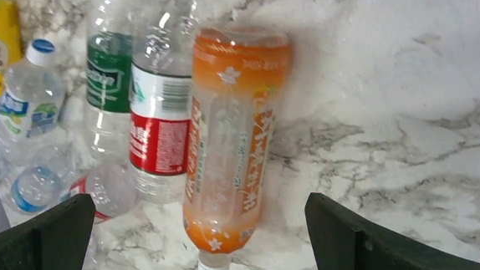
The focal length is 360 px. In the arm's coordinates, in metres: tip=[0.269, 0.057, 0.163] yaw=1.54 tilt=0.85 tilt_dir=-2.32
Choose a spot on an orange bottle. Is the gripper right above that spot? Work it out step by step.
Orange bottle: pixel (242, 53)
Spot straight below the gripper: (340, 122)
Gap right in the image ≈ -0.045 m
Gap up in the image ≈ 0.050 m
Image right, in the arm's axes = (cos(yaw), sin(yaw)) = (cos(1.54), sin(1.54)) = (0.031, 1.000)
Image up, in the arm's axes = (-sin(yaw), cos(yaw)) = (-1.000, 0.031)
Move = gap right × image right + gap up × image up = -0.045 × (0.031, 1.000) + 0.050 × (-1.000, 0.031) = (-0.051, -0.043) m
Target = tip + move = (0.269, 0.057) + (-0.051, -0.043) = (0.218, 0.014) m
Length of the move = √((-0.051)² + (-0.043)²) = 0.067 m
Lined up (within 0.02 m)? 0.067 ≥ 0.02, so no
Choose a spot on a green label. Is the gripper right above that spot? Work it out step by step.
Green label: pixel (109, 57)
Spot straight below the gripper: (340, 122)
Gap right in the image ≈ -0.181 m
Gap up in the image ≈ 0.039 m
Image right, in the arm's axes = (cos(yaw), sin(yaw)) = (cos(1.54), sin(1.54)) = (0.031, 1.000)
Image up, in the arm's axes = (-sin(yaw), cos(yaw)) = (-1.000, 0.031)
Move = gap right × image right + gap up × image up = -0.181 × (0.031, 1.000) + 0.039 × (-1.000, 0.031) = (-0.045, -0.180) m
Target = tip + move = (0.269, 0.057) + (-0.045, -0.180) = (0.224, -0.123) m
Length of the move = √((-0.045)² + (-0.180)²) = 0.186 m
Lined up (within 0.02 m)? 0.186 ≥ 0.02, so no
